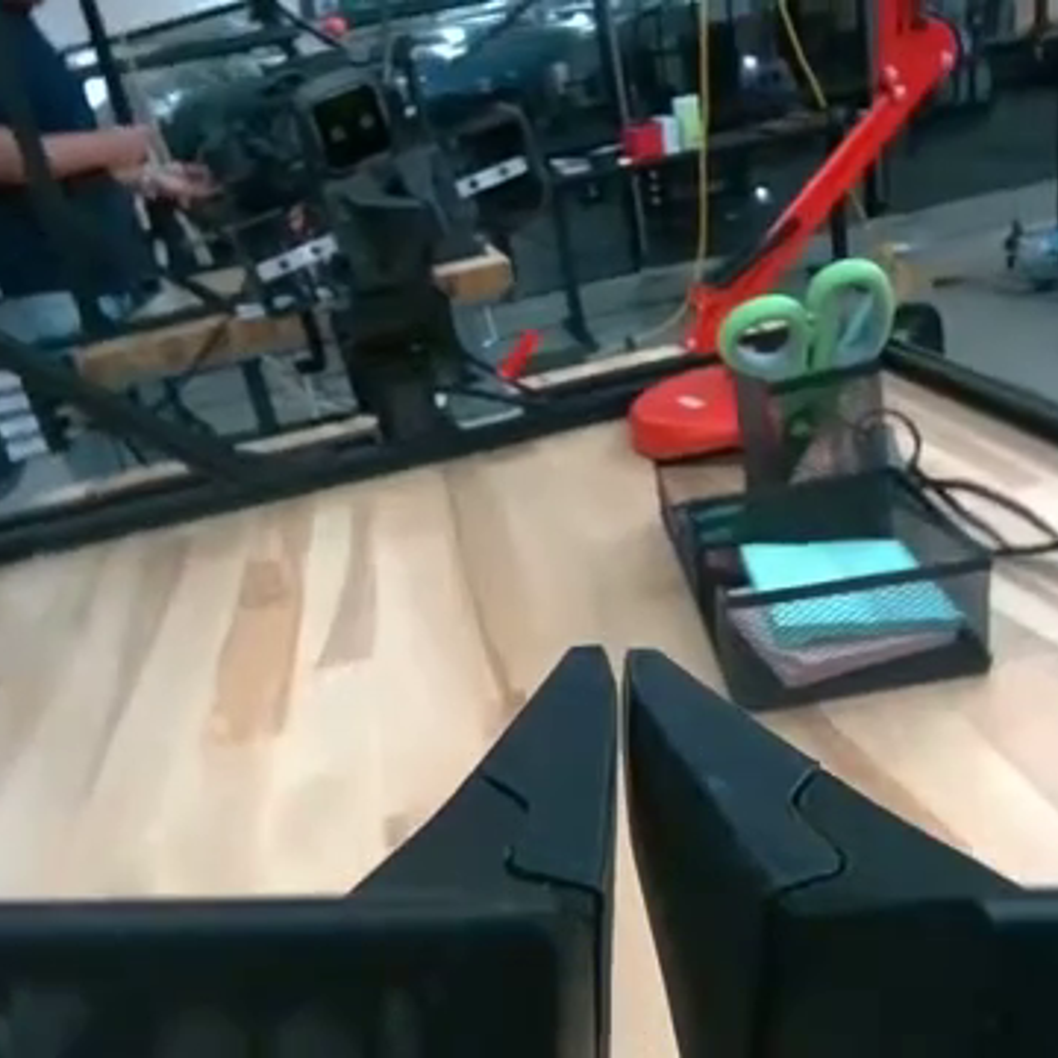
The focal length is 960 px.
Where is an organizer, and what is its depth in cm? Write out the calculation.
Pixel: (833, 571)
Edge pixels: (692, 587), (988, 587)
Size in the image = 988 - 692 = 296 px
Physical size ≈ 13.4 cm
Distance = focal length * physical size / size in the image = 960 * 13.4 / 296 = 43.5 cm
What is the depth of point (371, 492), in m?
0.720
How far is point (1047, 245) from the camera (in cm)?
362.5
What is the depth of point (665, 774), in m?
0.086
